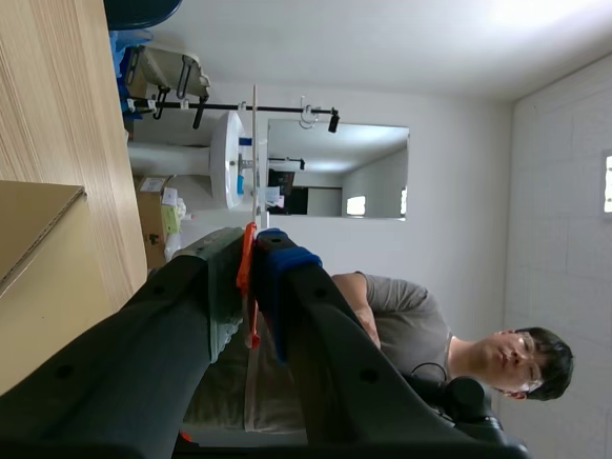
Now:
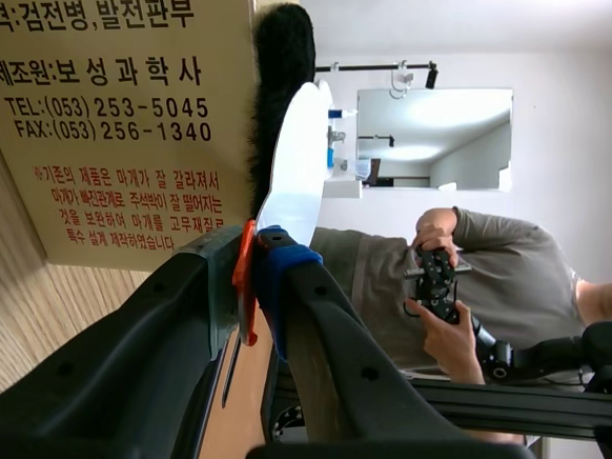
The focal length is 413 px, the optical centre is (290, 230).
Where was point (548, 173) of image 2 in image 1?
[439, 203]
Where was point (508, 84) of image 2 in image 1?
[405, 123]
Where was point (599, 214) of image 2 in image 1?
[481, 241]
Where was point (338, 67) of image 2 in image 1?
[245, 107]
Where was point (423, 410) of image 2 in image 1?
on the gripper
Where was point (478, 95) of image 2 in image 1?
[380, 130]
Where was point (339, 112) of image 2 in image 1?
[249, 140]
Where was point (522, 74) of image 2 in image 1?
[417, 113]
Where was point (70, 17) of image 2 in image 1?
out of view
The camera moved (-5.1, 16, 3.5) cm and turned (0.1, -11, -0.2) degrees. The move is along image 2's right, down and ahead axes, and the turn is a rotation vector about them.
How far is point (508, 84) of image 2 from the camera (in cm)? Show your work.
Same point in image 1: (405, 123)
Lens distortion: small
With the camera's turn undone = (405, 123) rotated by (-0.1, 11, 0.2) degrees = (497, 116)
Shift in y = 116 - 84 = 32 px
Pixels from centre = 116 - 230 = -114 px
Depth = (focal length · move down - pixels from centre · move ahead) / shift = (413 · 16 - (-114) · 3.5) / 32 = (6608 - (-399)) / 32 = 7007 / 32 = 219.0 cm
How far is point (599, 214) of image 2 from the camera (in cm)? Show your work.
Same point in image 1: (481, 241)
Lens distortion: too large to triangulate
Depth ≈ 213.4 cm
